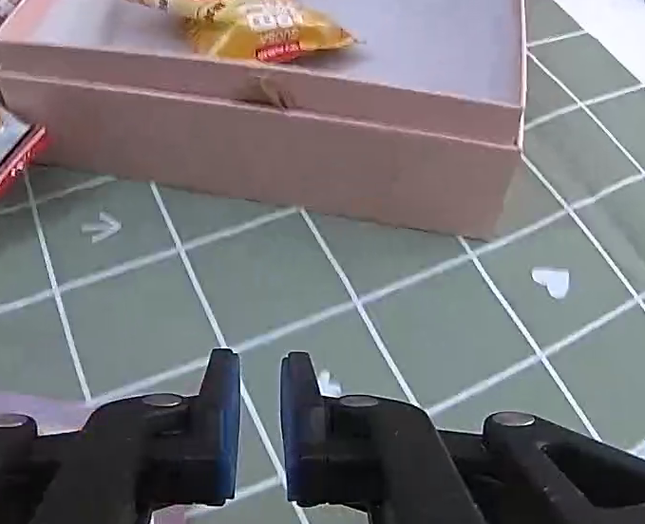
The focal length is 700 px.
Q: the depth at the green checked table located at (342,282), in cm?
A: Around 26 cm.
Q: What distance is the surface at (121,33) from the camera at, in cm?
A: Around 32 cm.
Q: The surface at (215,327) — depth, in cm?
A: Around 25 cm.
Q: In terms of distance from the camera, does the pink box located at (245,139) exceed the surface at (597,517)? True or false?
A: True.
Q: Depth estimate for the surface at (638,265), please. (in cm)
A: Around 27 cm.
Q: Work out whether the surface at (256,208) or the surface at (413,54) is the more distant one.
A: The surface at (413,54).
